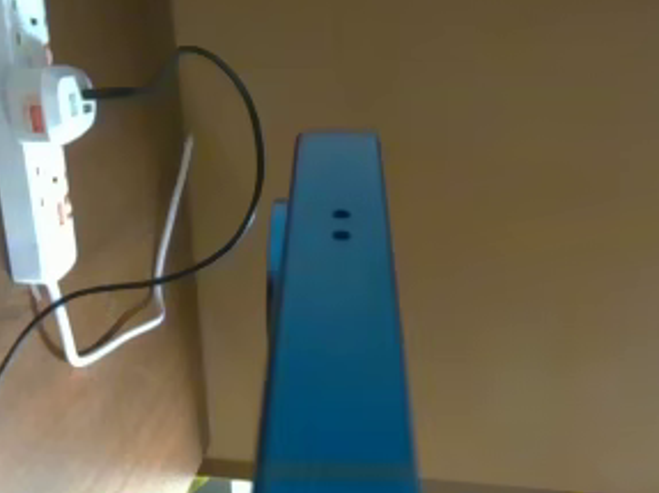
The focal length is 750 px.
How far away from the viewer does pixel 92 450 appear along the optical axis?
66.5 cm

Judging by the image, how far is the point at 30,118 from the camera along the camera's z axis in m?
0.48

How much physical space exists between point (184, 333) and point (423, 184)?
0.35m

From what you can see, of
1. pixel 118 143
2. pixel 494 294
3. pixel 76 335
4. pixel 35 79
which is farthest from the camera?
pixel 494 294

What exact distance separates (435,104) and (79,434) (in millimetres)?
509

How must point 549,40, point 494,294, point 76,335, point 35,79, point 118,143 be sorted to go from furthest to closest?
1. point 494,294
2. point 549,40
3. point 118,143
4. point 76,335
5. point 35,79

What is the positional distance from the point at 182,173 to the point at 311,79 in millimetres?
191

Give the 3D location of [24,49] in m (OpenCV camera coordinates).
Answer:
(-0.204, -0.132, 0.502)

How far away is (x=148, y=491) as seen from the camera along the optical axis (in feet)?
2.64

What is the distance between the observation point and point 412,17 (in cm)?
82.4

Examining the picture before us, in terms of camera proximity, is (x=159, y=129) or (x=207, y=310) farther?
(x=207, y=310)

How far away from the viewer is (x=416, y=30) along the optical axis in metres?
0.83

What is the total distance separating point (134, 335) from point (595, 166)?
534mm

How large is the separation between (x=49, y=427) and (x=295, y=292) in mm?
545

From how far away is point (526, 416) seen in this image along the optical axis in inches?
36.93

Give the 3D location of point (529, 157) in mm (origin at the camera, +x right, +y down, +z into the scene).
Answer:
(224, -100, 844)

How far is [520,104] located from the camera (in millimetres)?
830

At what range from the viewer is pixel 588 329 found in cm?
89.0

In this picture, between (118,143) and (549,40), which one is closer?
(118,143)

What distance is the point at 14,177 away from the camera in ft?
1.68

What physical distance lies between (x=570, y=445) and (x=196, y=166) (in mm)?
590

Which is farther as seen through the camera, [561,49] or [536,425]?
[536,425]

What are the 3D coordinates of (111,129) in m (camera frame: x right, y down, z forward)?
(-0.203, -0.108, 0.699)
